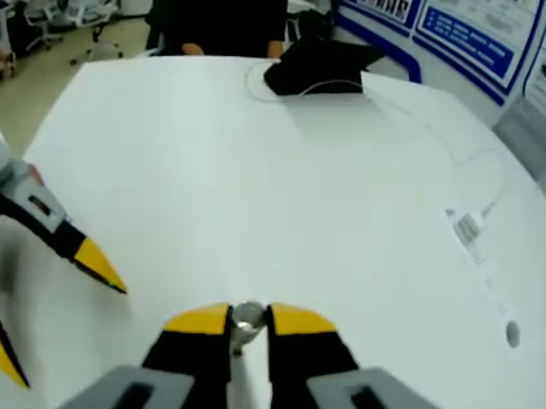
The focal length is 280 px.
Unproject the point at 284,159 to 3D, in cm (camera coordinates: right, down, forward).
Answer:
(1.5, -5.7, 34.5)

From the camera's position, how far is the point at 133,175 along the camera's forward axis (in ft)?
0.902

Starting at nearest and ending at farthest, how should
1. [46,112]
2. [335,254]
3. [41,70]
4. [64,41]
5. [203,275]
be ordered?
1. [203,275]
2. [335,254]
3. [46,112]
4. [41,70]
5. [64,41]

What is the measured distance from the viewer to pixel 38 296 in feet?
0.531

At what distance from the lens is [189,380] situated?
2.17 inches

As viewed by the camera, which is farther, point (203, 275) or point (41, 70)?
point (41, 70)

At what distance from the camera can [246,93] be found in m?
0.445

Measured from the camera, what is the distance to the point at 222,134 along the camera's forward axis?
35.3cm

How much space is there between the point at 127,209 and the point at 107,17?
2526 mm

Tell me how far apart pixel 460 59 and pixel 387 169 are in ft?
7.078

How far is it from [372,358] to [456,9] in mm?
2571

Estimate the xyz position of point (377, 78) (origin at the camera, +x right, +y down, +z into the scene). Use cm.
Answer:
(29.4, -33.6, 65.9)

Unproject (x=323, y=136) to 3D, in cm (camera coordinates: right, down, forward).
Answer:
(7.8, -10.2, 40.1)

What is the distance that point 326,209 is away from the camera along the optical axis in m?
0.303

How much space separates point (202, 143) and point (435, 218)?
33.1 cm

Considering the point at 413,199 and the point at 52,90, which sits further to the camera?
the point at 52,90

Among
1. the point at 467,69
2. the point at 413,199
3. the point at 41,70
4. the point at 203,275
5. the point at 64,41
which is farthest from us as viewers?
the point at 64,41

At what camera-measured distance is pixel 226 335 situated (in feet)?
0.268

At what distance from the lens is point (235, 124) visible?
1.227 ft

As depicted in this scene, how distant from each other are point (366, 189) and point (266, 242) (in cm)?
16.0

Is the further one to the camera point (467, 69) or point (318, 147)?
point (467, 69)

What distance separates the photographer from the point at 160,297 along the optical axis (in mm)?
201

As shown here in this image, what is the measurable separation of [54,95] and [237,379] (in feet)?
8.033
